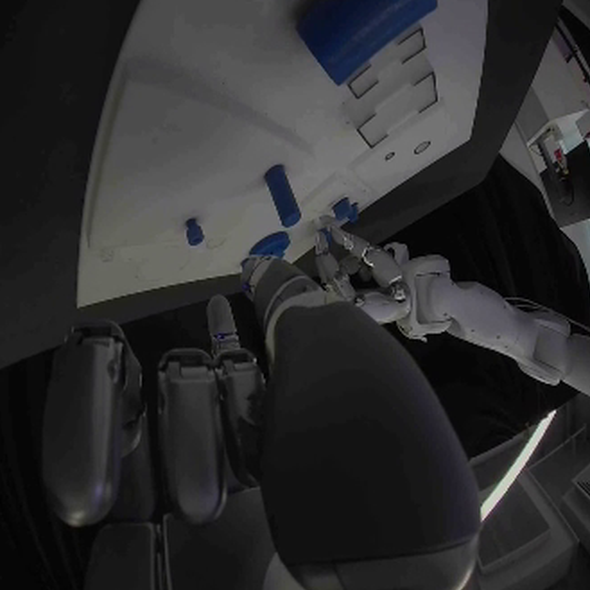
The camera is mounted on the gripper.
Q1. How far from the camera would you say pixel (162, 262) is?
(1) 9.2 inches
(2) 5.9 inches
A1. 1

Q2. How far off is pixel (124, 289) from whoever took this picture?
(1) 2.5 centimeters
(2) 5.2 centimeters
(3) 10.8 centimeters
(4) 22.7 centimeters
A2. 4

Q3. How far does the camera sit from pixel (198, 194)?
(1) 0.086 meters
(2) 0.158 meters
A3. 2

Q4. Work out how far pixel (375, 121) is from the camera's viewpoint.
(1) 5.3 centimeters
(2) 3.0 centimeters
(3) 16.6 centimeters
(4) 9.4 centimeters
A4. 3

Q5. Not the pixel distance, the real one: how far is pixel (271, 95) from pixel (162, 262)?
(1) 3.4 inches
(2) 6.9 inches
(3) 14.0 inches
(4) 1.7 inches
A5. 2

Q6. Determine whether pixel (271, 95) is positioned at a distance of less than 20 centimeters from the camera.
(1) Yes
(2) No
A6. 1

